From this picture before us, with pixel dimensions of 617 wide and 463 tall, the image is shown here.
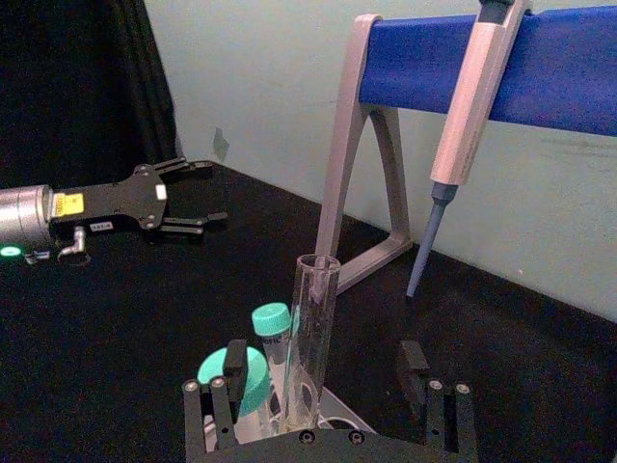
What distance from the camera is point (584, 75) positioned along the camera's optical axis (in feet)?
0.72

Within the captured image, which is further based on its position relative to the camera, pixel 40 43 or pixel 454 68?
pixel 40 43

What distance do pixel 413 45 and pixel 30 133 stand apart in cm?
79.1

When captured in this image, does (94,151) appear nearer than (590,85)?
No

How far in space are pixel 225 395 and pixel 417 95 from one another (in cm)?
26.1

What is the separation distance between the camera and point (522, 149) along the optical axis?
0.37 m

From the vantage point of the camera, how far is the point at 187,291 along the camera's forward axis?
443 mm

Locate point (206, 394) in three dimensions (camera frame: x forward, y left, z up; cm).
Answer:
(13.5, 3.6, -5.8)

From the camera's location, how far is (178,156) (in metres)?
0.99

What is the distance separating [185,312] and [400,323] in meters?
0.23

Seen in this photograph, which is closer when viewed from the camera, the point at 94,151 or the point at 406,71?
the point at 406,71

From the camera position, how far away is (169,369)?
0.34 m

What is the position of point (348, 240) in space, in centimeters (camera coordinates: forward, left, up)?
(52.8, -5.9, -1.2)

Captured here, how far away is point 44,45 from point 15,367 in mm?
670

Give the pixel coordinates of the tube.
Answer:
[314,329]

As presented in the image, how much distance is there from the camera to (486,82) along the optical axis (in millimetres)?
237

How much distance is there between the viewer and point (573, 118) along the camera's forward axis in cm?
22.5

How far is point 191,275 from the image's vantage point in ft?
1.55
